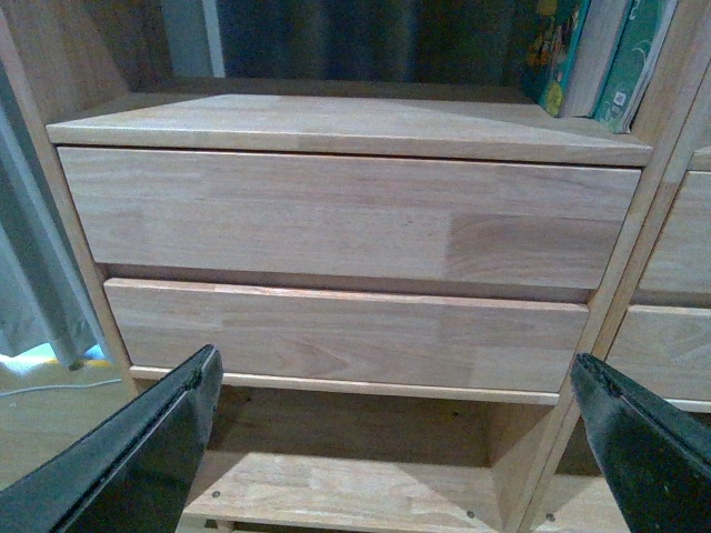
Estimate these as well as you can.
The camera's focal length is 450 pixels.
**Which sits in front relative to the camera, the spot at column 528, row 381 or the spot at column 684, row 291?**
the spot at column 684, row 291

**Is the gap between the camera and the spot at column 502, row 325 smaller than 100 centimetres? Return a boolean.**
true

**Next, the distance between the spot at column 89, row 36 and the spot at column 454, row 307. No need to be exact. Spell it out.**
forty-nine centimetres

